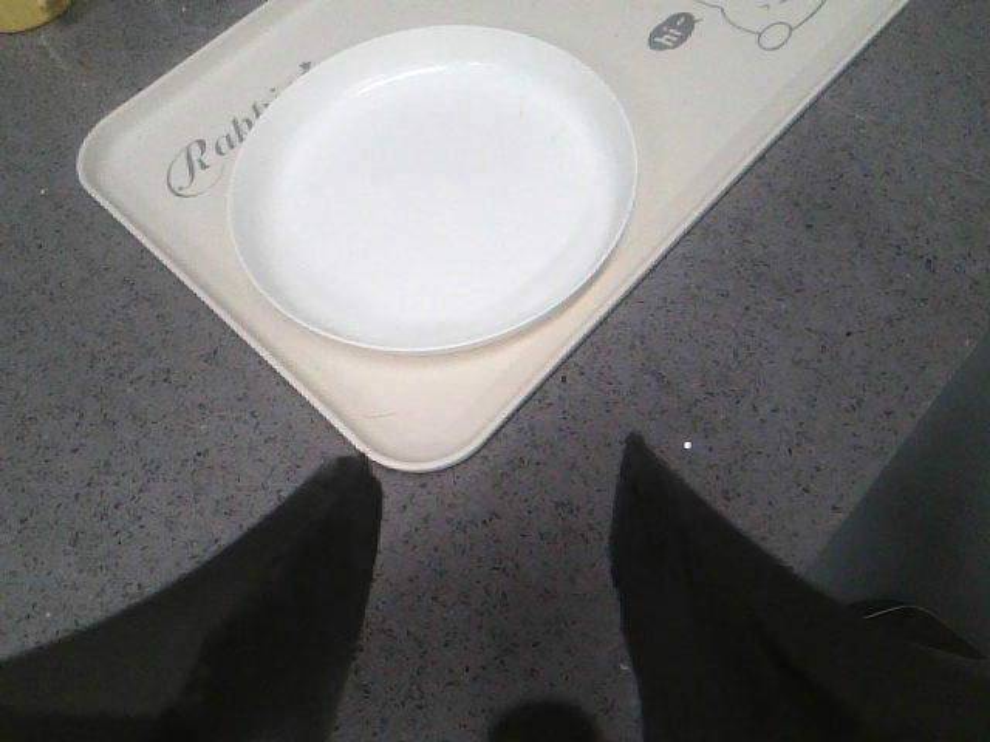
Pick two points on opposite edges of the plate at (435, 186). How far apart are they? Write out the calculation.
Actual size ~ 18.3 cm
Edge pixels: (231, 189), (634, 189)
Size in the image = 634 - 231 = 403 px
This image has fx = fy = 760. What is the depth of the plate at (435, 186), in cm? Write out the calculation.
Distance from the camera = focal length * actual size / size in the image = 760 * 18.3 / 403 = 34.5 cm
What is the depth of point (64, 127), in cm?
40.7
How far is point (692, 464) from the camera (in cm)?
28.7
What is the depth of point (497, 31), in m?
0.384
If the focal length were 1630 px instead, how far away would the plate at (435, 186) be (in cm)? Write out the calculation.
Distance from the camera = focal length * actual size / size in the image = 1630 * 18.3 / 403 = 74.0 cm
